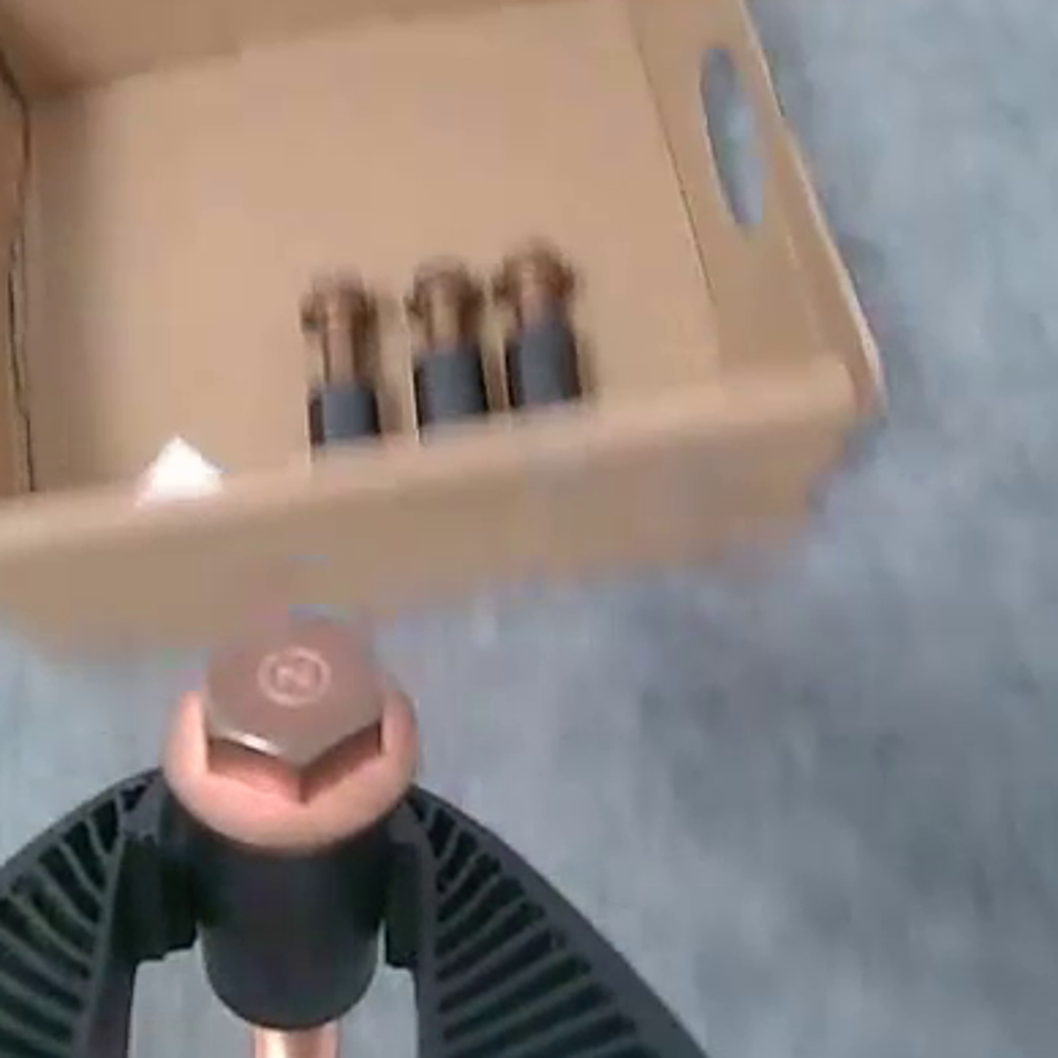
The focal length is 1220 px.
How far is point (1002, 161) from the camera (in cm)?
33.0
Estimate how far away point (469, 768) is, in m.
0.283
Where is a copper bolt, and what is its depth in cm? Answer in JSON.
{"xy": [444, 303], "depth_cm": 31.2}
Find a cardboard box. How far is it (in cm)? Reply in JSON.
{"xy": [159, 140], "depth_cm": 36.1}
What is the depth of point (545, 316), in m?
0.308
